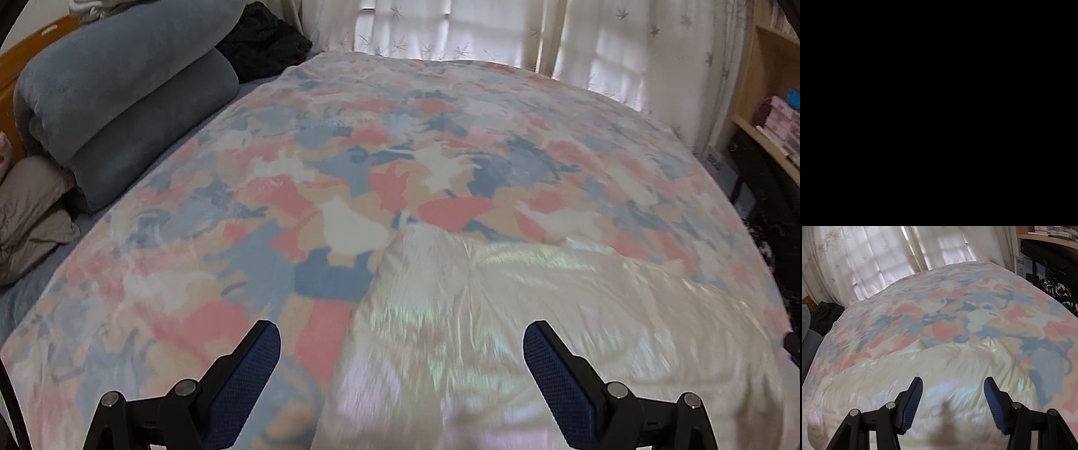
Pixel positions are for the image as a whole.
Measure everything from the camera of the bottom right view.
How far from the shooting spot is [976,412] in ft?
0.52

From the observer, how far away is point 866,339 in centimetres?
51.6

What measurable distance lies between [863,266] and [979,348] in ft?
4.55

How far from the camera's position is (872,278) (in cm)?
113.8

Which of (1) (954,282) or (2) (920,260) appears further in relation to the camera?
(2) (920,260)

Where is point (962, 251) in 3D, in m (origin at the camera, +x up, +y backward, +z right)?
(0.823, -1.030, 0.186)

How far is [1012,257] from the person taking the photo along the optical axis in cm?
87.1

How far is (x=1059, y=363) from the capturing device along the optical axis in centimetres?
19.4

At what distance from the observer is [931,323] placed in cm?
44.6

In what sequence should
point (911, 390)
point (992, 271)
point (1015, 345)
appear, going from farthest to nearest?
point (992, 271), point (1015, 345), point (911, 390)

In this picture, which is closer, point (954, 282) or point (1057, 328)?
point (1057, 328)

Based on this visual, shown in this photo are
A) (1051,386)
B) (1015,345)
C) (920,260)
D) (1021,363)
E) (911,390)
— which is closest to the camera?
(911,390)

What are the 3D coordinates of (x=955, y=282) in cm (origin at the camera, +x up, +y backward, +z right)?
(29.2, -64.8, 7.7)

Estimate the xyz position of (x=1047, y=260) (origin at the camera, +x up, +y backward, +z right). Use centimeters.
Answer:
(50.2, -50.2, 64.2)

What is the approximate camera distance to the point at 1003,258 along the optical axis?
85.0 cm

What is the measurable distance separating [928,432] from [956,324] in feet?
1.03

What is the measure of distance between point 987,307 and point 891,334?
14.24 inches

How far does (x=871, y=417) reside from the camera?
6.8cm

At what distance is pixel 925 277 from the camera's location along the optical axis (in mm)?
895

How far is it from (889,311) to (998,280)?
55.7cm

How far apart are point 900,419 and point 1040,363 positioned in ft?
0.93

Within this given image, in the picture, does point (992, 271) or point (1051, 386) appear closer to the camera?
point (1051, 386)

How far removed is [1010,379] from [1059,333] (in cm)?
23.2
